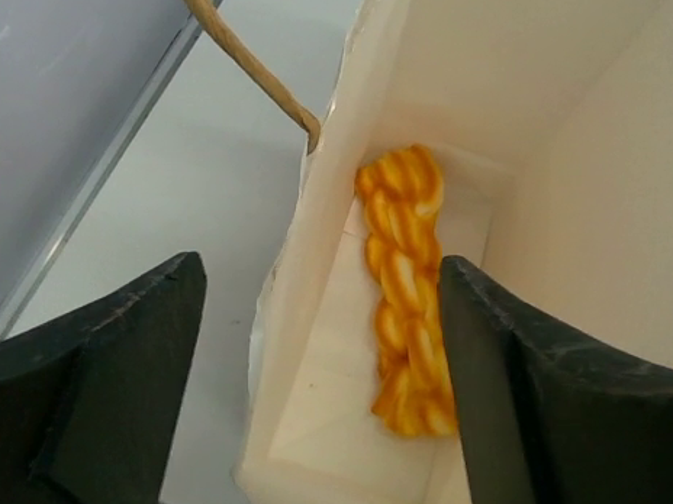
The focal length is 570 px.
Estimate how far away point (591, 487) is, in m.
0.06
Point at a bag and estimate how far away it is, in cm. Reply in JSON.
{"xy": [570, 28], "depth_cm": 30.7}
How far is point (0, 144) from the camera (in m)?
0.41
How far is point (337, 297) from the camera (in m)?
0.46
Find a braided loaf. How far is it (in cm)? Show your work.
Position in the image: (399, 190)
Opposite edges: (397, 150), (413, 437)
Size in the image = sqrt((413 - 397)**2 + (437 - 150)**2) = 287 px
True size ~ 21.9 cm
Distance from the camera = focal length * true size / size in the image = 570 * 21.9 / 287 = 43.5 cm
